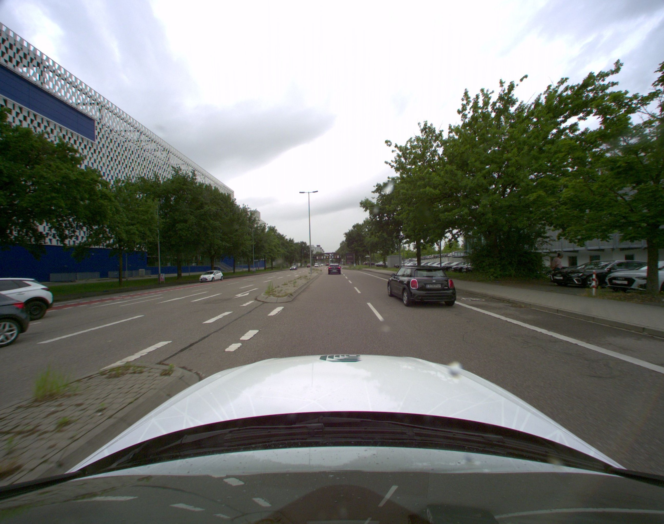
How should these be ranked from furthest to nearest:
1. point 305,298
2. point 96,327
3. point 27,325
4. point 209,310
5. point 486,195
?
point 486,195 > point 305,298 > point 209,310 > point 96,327 > point 27,325

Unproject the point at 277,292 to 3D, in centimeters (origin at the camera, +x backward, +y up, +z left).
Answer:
(-1190, -149, 283)

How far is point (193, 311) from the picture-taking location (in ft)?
29.0

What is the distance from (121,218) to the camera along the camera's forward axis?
75.7 feet

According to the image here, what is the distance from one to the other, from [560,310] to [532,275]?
10563mm

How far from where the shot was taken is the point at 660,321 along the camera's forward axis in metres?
5.51

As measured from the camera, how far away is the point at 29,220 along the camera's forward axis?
17175 millimetres

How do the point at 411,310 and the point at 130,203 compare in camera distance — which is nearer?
the point at 411,310

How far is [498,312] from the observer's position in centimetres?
746

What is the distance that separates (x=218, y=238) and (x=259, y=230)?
91.4 ft

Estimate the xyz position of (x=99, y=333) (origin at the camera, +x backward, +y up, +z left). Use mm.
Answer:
(-6251, -1815, 5964)

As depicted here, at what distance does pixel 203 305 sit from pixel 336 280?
12983 millimetres

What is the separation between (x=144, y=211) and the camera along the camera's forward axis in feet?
87.9

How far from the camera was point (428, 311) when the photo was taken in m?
7.72

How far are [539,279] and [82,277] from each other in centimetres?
5401

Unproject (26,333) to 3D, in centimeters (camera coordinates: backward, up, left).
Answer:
(-591, -172, 738)

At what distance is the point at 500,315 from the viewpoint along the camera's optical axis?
7.07 meters

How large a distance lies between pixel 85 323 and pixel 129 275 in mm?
46826

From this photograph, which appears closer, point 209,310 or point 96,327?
point 96,327

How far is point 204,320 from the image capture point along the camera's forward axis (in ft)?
23.3

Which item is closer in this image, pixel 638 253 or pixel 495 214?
pixel 495 214

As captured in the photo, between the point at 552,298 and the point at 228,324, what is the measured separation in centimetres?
1073

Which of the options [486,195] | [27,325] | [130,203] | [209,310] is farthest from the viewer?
[130,203]
